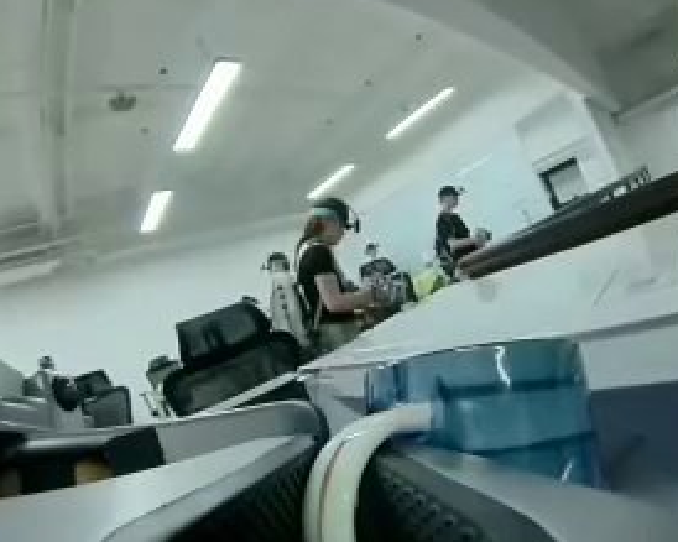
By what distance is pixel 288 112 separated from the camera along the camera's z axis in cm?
402.0

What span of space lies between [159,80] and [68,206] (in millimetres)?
2195

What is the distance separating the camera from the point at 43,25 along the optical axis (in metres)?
1.80

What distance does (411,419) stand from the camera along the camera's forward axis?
101 millimetres

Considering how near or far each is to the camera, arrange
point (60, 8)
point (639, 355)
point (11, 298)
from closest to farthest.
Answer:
point (639, 355) → point (60, 8) → point (11, 298)

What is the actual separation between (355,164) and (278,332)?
14.653 feet

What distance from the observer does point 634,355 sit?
5.09 inches

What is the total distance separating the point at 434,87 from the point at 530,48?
2316 mm

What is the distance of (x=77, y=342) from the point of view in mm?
4033

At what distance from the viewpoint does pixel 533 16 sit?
7.194ft

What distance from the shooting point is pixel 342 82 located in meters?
3.85

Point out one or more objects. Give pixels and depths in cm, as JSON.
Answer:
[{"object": "cup", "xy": [520, 399], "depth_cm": 9.7}]

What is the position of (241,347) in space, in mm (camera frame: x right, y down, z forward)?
(-332, 262, 1246)

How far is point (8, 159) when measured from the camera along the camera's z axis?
2725 millimetres

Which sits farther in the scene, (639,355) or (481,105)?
(481,105)

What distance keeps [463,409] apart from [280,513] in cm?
5.6

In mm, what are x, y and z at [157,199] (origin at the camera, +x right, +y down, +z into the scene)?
(-2155, -833, 4140)

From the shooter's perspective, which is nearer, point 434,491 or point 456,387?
point 434,491
